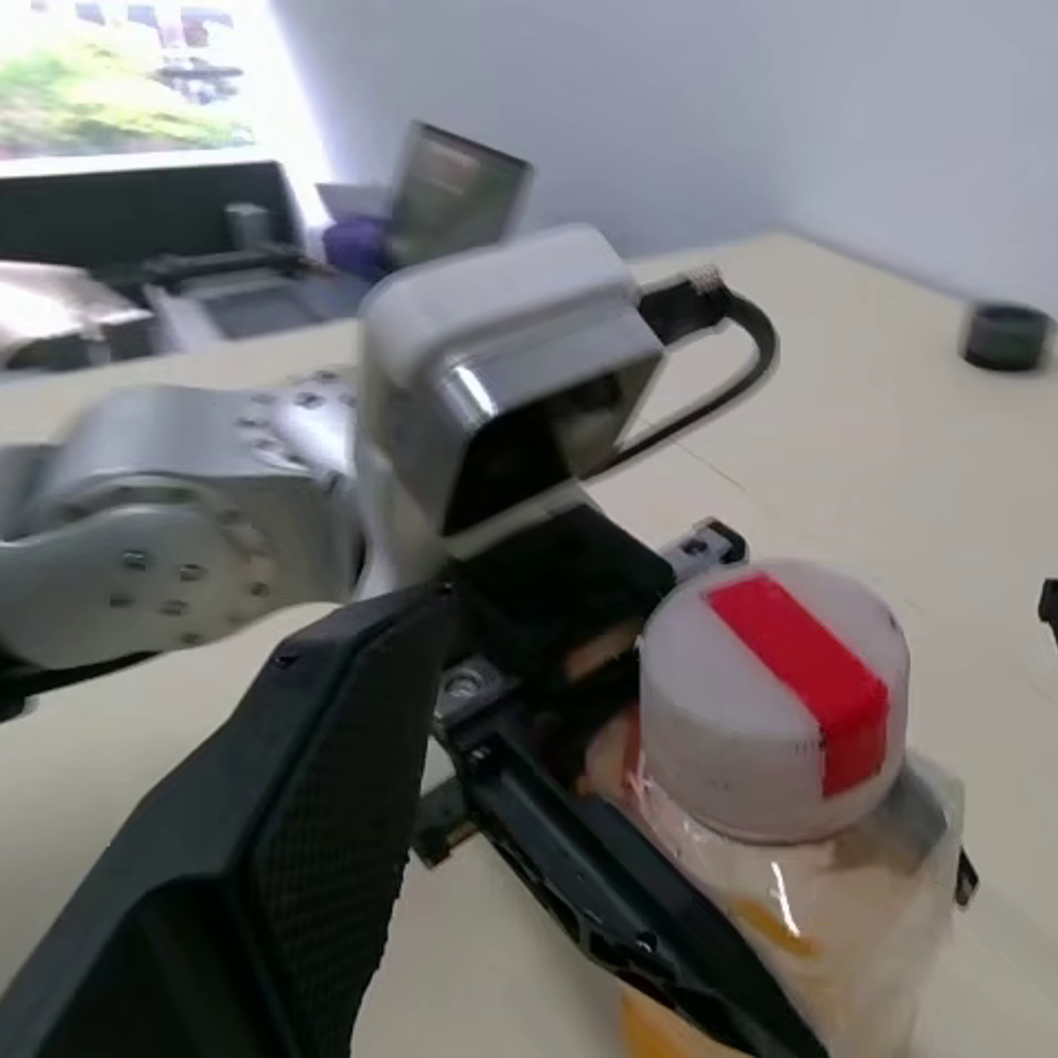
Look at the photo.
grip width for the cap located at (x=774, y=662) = 3.8 centimetres
